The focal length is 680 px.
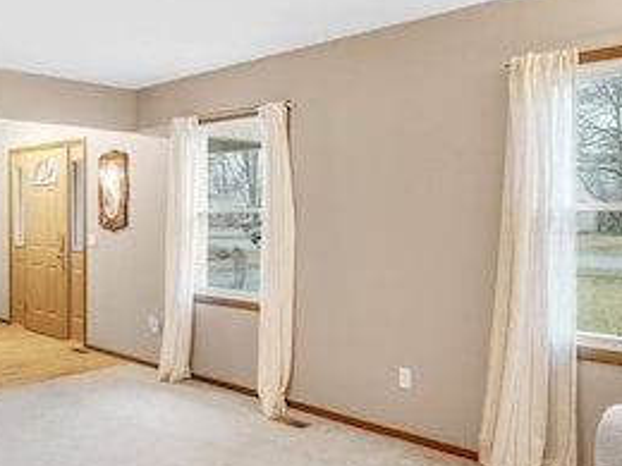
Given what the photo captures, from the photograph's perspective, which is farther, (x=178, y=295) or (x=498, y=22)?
(x=178, y=295)

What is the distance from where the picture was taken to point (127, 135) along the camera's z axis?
234 inches

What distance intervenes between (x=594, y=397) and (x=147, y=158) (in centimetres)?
399

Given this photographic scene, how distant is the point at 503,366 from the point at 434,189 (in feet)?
3.35

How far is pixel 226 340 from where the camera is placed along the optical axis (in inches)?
203

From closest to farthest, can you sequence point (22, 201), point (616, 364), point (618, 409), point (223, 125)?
point (618, 409) < point (616, 364) < point (223, 125) < point (22, 201)

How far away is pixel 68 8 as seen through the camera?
11.5 feet

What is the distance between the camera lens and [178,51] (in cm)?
449

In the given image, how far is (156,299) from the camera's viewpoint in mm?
5727

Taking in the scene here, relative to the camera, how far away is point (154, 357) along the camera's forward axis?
18.9 feet

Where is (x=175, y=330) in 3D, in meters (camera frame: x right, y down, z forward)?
(-1.09, 0.77, 5.25)

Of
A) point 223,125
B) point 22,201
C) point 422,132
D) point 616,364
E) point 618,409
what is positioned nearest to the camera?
point 618,409

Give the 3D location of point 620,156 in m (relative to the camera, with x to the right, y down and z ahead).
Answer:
(1.48, -0.37, 3.41)

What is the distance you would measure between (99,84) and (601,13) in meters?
3.80

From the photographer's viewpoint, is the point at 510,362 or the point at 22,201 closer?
the point at 510,362

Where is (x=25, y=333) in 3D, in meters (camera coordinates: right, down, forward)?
(-3.15, 1.10, 7.14)

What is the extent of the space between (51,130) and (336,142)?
392 cm

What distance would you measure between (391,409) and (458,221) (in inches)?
47.8

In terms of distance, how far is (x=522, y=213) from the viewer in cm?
340

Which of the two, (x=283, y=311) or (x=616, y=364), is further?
(x=283, y=311)

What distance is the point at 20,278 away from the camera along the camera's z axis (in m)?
7.57

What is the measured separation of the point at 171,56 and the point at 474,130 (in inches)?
85.7

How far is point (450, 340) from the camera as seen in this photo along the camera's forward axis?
382 cm
